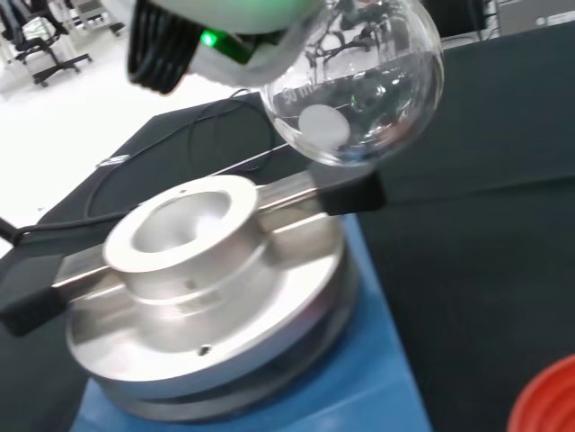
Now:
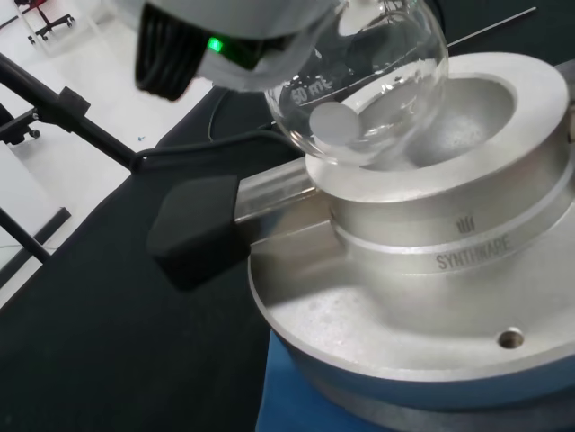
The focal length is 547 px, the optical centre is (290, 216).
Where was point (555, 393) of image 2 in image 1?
[232, 382]
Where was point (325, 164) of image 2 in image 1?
[117, 246]
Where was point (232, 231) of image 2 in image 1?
[53, 292]
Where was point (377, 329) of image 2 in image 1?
[138, 353]
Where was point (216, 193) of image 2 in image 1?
[46, 266]
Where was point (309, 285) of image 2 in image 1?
[105, 329]
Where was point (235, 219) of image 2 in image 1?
[53, 284]
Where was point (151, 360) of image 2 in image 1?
[11, 407]
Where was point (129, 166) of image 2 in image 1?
[11, 241]
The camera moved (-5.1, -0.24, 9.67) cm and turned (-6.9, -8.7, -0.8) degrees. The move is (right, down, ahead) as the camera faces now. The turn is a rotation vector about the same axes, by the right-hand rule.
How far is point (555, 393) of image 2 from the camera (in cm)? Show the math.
Match in image 1: (232, 382)
Lens distortion: small
Without the rotation = (232, 382) rotated by (6.9, 8.7, 0.8) degrees = (314, 311)
Shift in x = 314 − 555 = -241 px
Pixels from centre = 314 − 290 = 24 px
Depth = (focal length × move right − pixels from centre × move ahead) / shift = (547 × (-5.1) − 24 × 9.67) / (-241) = (-2789.7 − 232.08) / (-241) = -3021.78 / (-241) = 12.5 cm
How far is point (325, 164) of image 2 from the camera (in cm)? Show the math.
Match in image 1: (117, 246)
Lens distortion: small
Without the rotation = (117, 246) rotated by (6.9, 8.7, 0.8) degrees = (205, 178)
Shift in x = 205 − 325 = -120 px
Pixels from centre = 205 − 290 = -85 px
Depth = (focal length × move right − pixels from centre × move ahead) / shift = (547 × (-5.1) − (-85) × 9.67) / (-120) = (-2789.7 − (-821.95)) / (-120) = -1967.75 / (-120) = 16.4 cm
